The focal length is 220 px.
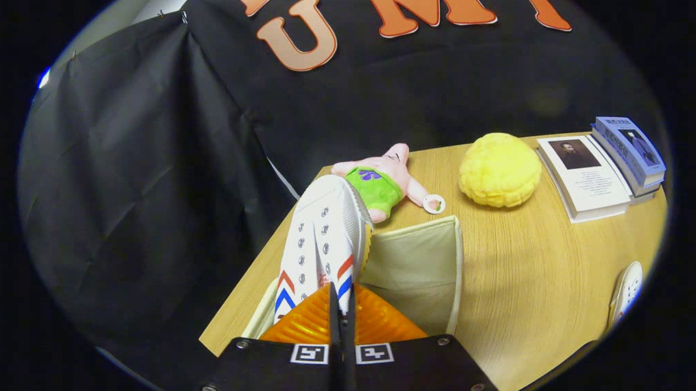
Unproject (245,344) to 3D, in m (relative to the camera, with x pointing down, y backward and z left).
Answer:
(0.068, -0.063, 0.040)

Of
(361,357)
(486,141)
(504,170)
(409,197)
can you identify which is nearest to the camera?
(361,357)

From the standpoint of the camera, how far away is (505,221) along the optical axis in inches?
13.49

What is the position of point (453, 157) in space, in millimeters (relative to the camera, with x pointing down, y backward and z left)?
(-124, -592, -303)

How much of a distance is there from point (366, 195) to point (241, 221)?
2.349 feet

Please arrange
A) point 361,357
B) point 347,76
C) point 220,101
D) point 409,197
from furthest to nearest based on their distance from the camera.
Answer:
point 220,101, point 347,76, point 409,197, point 361,357

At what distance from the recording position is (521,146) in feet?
1.09

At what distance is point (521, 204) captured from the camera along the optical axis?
0.35m

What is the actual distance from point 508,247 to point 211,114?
43.61 inches

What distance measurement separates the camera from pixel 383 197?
0.44 m

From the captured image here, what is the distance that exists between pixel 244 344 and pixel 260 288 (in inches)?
18.17

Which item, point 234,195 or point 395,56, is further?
point 234,195

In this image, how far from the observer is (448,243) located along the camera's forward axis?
0.22m

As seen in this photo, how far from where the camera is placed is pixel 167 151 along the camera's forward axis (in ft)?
2.14

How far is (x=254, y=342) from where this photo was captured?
6.5cm

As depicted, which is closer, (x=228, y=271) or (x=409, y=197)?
(x=409, y=197)

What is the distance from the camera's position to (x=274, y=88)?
80.3 cm

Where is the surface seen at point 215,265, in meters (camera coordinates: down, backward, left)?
(0.339, -0.780, 0.549)

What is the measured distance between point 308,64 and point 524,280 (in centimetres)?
92.7

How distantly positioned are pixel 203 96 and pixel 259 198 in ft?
2.00

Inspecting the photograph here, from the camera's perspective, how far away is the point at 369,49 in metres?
0.57

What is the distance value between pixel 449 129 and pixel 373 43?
0.41 m

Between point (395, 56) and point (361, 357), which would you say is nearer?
point (361, 357)
